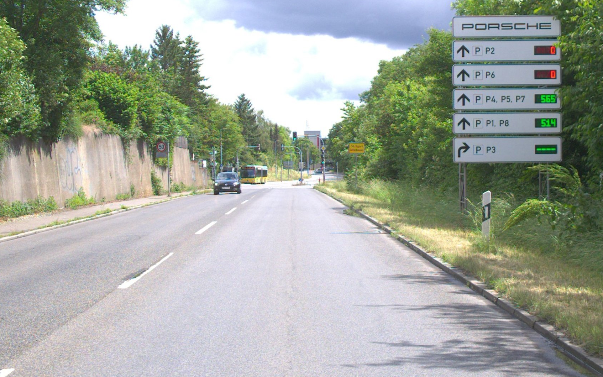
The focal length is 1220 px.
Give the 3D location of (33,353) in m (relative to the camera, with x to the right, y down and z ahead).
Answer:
(-2.20, 1.35, 10.04)

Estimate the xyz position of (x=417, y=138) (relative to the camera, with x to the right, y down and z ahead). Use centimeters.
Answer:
(622, -269, 6552)

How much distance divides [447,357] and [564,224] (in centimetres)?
1087

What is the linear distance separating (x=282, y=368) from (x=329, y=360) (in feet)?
1.42

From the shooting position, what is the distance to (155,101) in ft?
229

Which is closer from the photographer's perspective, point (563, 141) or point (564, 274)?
point (564, 274)

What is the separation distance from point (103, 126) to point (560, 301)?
44140 mm

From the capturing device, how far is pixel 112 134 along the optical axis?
5532 cm

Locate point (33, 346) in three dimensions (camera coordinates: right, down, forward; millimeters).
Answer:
(-2303, 1346, 10490)

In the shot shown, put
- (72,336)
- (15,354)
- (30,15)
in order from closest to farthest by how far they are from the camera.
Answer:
(15,354) → (72,336) → (30,15)

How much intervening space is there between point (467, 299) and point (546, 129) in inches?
569

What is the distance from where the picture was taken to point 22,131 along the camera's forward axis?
124 ft

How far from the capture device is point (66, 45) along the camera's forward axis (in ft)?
141

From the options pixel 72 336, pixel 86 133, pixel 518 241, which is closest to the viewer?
pixel 72 336

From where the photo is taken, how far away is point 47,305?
1384cm

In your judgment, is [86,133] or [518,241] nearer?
[518,241]

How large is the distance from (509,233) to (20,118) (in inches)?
634

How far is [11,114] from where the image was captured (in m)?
33.3

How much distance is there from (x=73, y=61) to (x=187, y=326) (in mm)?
30961

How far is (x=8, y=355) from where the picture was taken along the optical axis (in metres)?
9.98

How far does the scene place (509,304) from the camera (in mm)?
13279

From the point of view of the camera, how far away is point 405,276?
1714 centimetres

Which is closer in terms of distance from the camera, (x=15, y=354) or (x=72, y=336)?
(x=15, y=354)
